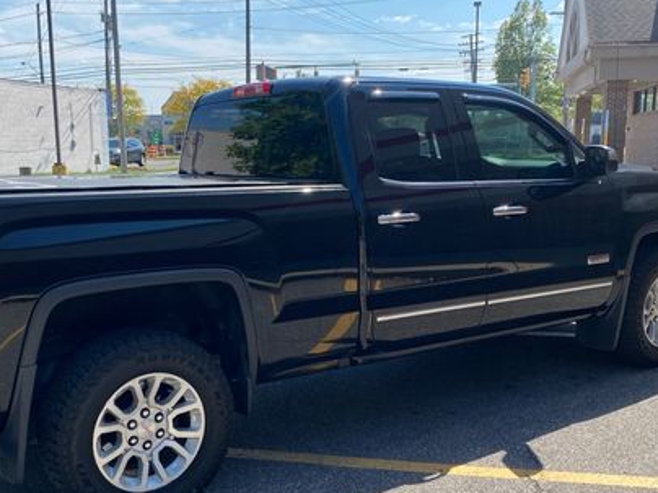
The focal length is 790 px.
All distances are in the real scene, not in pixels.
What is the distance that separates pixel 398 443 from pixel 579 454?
946mm

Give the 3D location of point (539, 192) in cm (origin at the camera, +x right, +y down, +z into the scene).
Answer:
(124, -31, 483)

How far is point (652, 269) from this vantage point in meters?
5.56

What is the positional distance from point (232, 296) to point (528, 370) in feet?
9.73

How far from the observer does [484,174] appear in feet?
15.2

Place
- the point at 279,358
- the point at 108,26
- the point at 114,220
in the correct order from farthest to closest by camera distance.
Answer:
the point at 108,26 → the point at 279,358 → the point at 114,220

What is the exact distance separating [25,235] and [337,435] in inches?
90.2

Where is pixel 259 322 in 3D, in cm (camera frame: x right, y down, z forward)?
(-32, 36, 365)

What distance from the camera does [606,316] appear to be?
5447mm

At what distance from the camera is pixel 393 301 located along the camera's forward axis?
4133mm

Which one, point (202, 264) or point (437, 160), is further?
point (437, 160)

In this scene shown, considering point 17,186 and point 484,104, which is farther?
point 484,104

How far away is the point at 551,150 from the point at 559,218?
0.45 m

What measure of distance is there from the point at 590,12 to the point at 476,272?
79.9ft

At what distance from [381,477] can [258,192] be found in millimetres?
1560

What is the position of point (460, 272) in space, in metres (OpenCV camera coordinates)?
(0.72, 0.15, 4.41)

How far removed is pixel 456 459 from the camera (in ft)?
13.7

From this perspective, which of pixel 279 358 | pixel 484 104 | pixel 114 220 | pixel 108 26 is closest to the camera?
pixel 114 220

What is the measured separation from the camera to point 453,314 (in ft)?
14.6

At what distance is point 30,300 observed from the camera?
2964mm

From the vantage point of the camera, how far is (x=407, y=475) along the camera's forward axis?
396cm

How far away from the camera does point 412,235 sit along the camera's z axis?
13.7 ft
